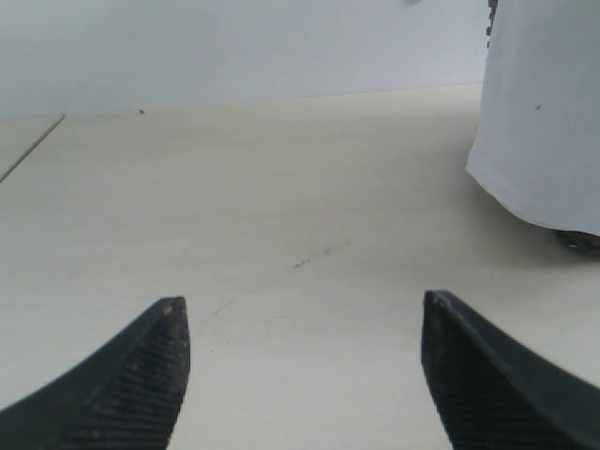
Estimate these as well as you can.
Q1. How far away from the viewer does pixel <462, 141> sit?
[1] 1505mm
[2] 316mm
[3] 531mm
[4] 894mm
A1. [3]

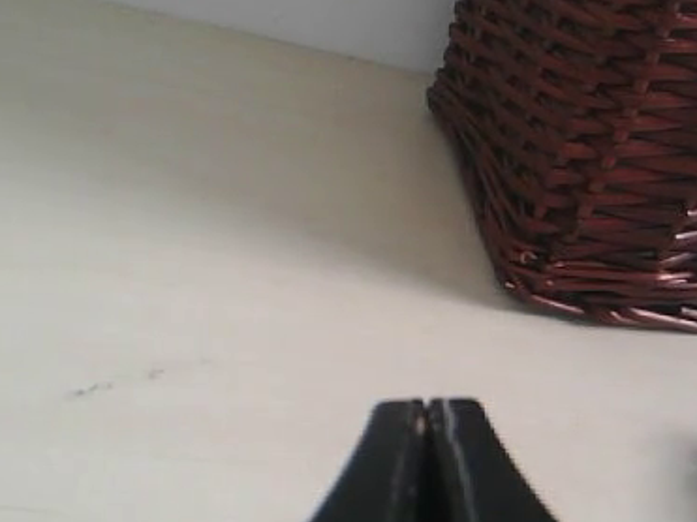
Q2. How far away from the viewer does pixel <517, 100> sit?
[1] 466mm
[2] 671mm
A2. [1]

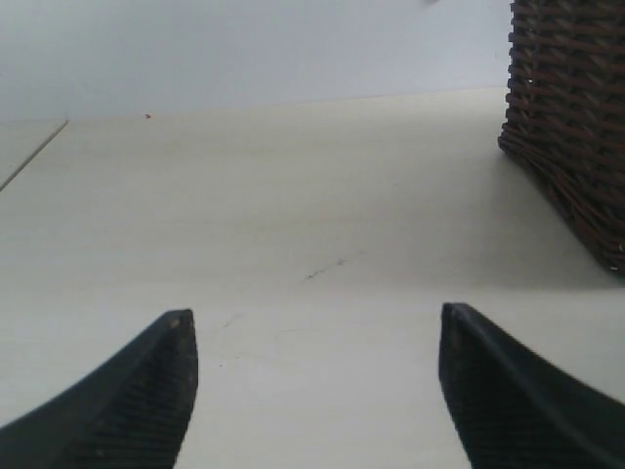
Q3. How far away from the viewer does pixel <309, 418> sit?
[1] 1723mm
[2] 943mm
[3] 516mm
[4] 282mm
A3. [4]

